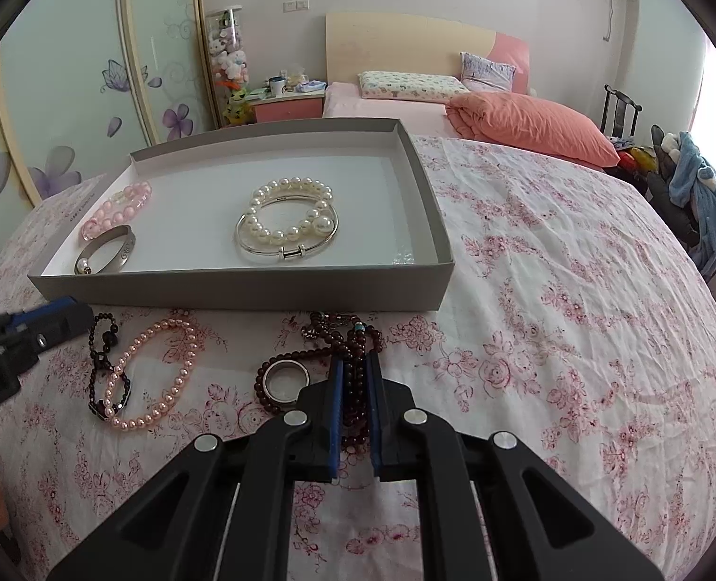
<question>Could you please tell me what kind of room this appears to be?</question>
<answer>It appears to be a bedroom.</answer>
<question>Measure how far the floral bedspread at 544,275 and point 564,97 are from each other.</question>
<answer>2766mm</answer>
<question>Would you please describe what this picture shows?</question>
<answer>A black two-fingered gripper reaches toward dark beaded jewellery on a floral cloth, beside other bracelets and a grey-edged white tray holding more bracelets, with a bed with pink bedding in the background.</answer>
